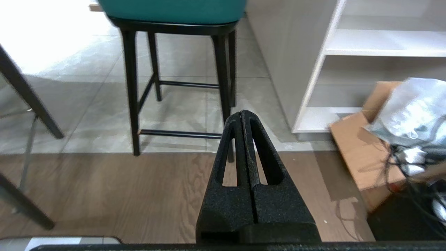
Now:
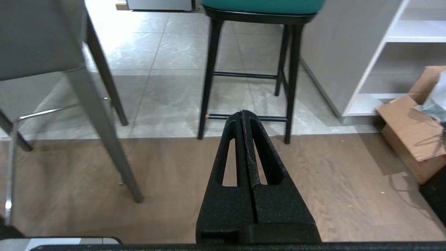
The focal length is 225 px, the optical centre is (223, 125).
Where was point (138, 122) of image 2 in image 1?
[75, 135]
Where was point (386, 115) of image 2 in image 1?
[336, 134]
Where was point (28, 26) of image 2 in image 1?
out of view
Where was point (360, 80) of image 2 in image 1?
[305, 95]
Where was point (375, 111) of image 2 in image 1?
[328, 127]
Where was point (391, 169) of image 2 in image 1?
[341, 193]
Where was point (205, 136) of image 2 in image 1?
[143, 151]
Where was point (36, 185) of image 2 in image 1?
out of view
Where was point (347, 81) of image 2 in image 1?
[296, 94]
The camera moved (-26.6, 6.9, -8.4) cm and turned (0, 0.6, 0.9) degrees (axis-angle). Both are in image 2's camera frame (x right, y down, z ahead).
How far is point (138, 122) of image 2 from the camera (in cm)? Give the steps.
In image 1: (75, 135)
Lens distortion: small
Corrected for the turn = (75, 135) rotated by (0, -0.6, -0.9) degrees = (72, 137)
Disparity in x = 72 − 138 = -66 px
Pixels from centre = 72 − 223 = -151 px
Depth = (focal length × move right − pixels from centre × move ahead) / disparity = (225 × (-26.6) − (-151) × (-8.4)) / (-66) = (-5985 − 1268.4) / (-66) = -7253.4 / (-66) = 109.9 cm
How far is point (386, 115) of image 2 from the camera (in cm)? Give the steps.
In image 1: (336, 134)
Lens distortion: small
Corrected for the turn = (336, 134) rotated by (0, -0.6, -0.9) degrees = (333, 132)
Disparity in x = 333 − 386 = -53 px
Pixels from centre = 333 − 223 = 110 px
Depth = (focal length × move right − pixels from centre × move ahead) / disparity = (225 × (-26.6) − 110 × (-8.4)) / (-53) = (-5985 − (-924)) / (-53) = -5061 / (-53) = 95.5 cm
